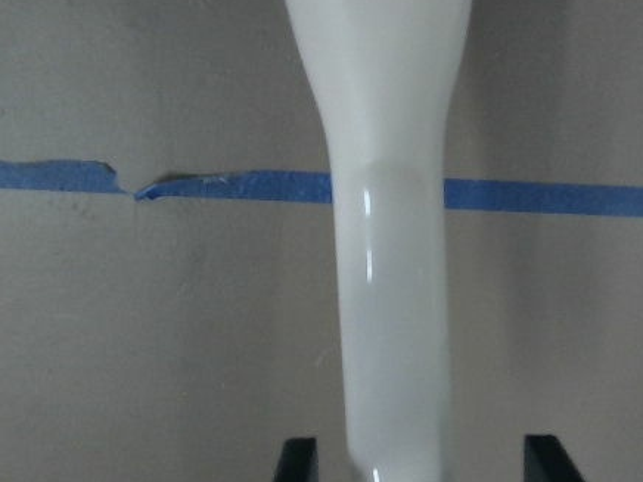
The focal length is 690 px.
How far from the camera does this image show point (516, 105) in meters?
0.181

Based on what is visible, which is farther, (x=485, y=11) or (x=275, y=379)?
(x=275, y=379)

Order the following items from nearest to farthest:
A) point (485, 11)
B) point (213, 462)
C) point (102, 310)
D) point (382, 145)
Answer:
point (382, 145), point (485, 11), point (102, 310), point (213, 462)

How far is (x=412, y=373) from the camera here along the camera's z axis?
14.9 cm

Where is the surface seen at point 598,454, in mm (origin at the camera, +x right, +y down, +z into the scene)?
(100, 78, 243)

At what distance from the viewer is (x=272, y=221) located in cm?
20.4

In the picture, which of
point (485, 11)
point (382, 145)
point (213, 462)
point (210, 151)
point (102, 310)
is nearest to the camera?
point (382, 145)

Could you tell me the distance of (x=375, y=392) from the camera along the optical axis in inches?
5.85

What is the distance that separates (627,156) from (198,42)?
0.399 ft

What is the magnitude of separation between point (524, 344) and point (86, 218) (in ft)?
0.466

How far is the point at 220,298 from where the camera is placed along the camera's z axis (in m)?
0.219

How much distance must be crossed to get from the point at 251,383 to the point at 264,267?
0.154 feet

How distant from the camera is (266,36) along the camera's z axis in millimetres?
178

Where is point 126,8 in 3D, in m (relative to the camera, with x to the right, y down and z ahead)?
(-0.050, -0.059, 0.177)

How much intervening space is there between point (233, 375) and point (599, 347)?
0.122 m

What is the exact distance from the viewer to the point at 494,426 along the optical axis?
9.41 inches

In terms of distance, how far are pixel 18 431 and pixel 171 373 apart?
0.064 m

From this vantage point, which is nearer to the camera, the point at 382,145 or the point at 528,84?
the point at 382,145

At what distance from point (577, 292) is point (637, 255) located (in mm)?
21

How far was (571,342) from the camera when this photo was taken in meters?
0.219

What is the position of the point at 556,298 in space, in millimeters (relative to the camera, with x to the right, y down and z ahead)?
(74, 18, 211)

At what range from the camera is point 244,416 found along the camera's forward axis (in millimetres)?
243

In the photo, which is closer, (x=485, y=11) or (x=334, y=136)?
(x=334, y=136)
